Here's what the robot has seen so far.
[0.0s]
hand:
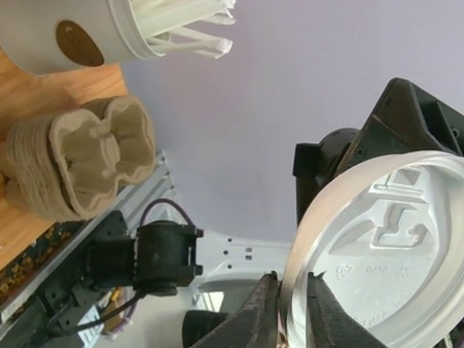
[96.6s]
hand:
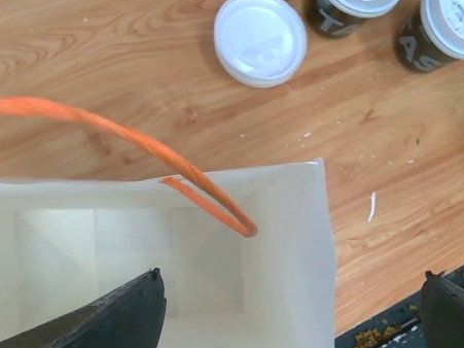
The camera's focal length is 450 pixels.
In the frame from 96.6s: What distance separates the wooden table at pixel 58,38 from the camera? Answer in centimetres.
That's 41.8cm.
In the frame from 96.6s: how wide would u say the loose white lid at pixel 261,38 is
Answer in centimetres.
Looks like 9.2cm.
